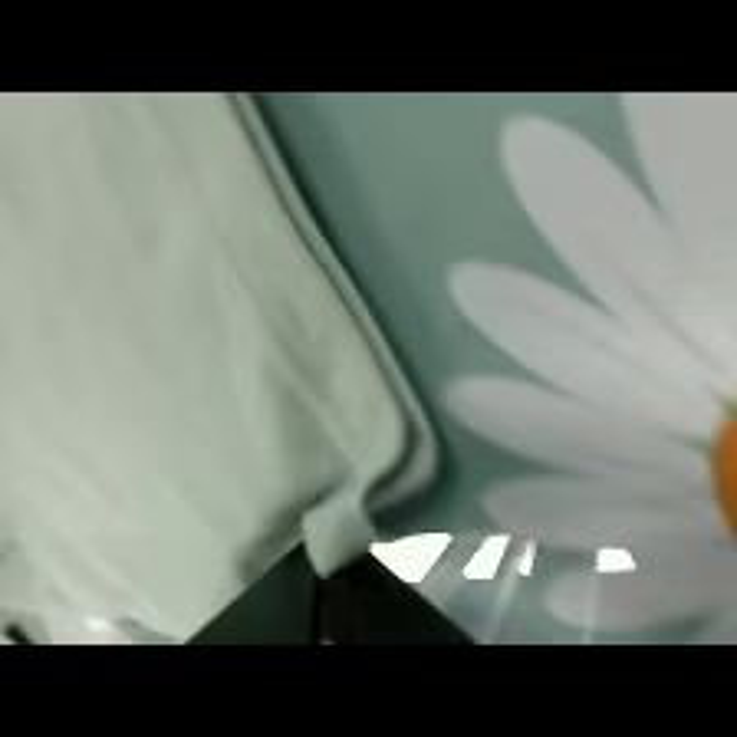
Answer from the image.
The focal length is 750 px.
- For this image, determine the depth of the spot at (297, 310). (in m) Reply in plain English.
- The depth is 0.135 meters.
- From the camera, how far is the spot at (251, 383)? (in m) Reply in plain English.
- Close to 0.152 meters.
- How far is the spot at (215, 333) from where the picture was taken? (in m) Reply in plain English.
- Approximately 0.152 meters.
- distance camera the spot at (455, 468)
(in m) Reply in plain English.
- Maybe 0.135 meters.
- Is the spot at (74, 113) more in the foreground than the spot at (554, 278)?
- no
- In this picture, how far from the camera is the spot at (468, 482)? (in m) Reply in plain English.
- About 0.134 meters.
